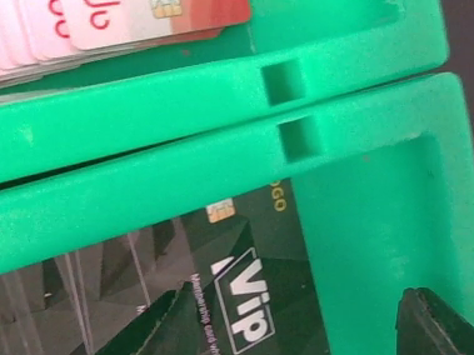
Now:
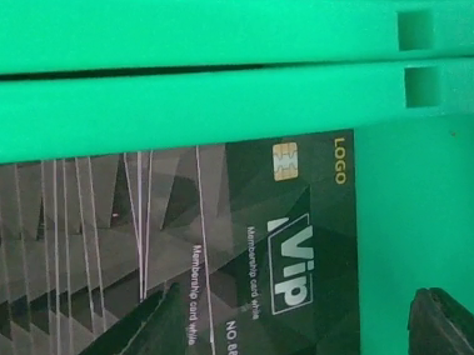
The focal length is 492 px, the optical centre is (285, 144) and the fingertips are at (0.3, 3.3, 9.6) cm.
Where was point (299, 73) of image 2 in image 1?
[177, 149]
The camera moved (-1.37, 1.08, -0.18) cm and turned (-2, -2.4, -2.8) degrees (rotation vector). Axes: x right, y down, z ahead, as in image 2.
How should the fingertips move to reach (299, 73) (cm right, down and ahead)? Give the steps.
Same point in image 1: (177, 149)
Lens distortion: small
Without the rotation = (177, 149) rotated by (2, 2.4, 2.8) degrees = (199, 127)
Shift in x = 199 - 299 = -100 px
Pixels from centre = 199 - 285 = -86 px
Depth = (focal length · move right - pixels from centre · move ahead) / shift = (492 · (-1.37) - (-86) · (-0.18)) / (-100) = (-674.04 - 15.48) / (-100) = -689.52 / (-100) = 6.9 cm
Right of the camera = (x - centre x) · depth / focal length = (299 - 285) · 6.9 / 492 = 0.2 cm
Down from the camera = (y - centre y) · depth / focal length = (73 - 144) · 6.9 / 492 = -1.0 cm
From the fingertips = (right, down, depth) - fingertips = (0.2, -1.0, 6.9) - (0.3, 3.3, 9.6) = (-0.1, -4.3, -2.7) cm
Between the fingers? no
